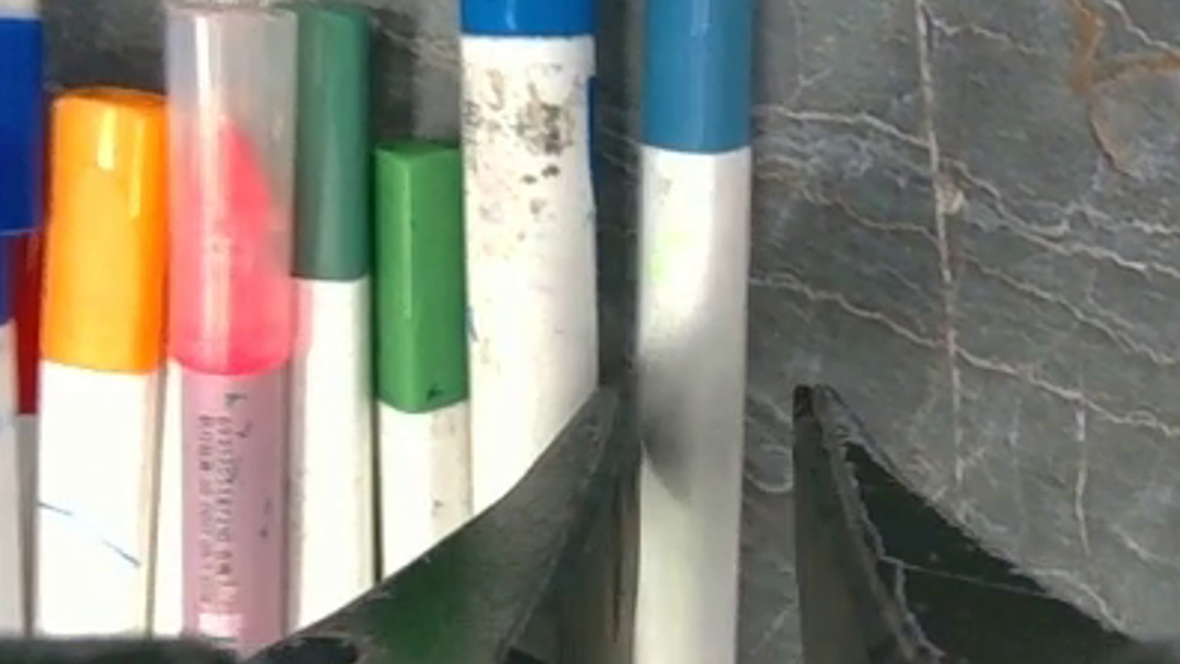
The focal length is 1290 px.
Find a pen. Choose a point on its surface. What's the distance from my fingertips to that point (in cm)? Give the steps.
Where the fingertips would meet: at (715, 411), depth ≈ 15.0 cm
Pen: at (689, 323), depth ≈ 14.9 cm
Ahead = object depth - fingertip depth = 14.9 - 15.0 = -0.1 cm
Right of the fingertips ≈ -0.3 cm
Down from the fingertips ≈ -1.0 cm
Total distance = sqrt(ahead^2 + right^2 + down^2) = sqrt((-0.1)^2 + (-0.3)^2 + (-1.0)^2) = 1.0 cm
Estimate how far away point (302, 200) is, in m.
0.14
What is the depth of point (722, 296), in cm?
14.9
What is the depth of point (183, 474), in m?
0.14
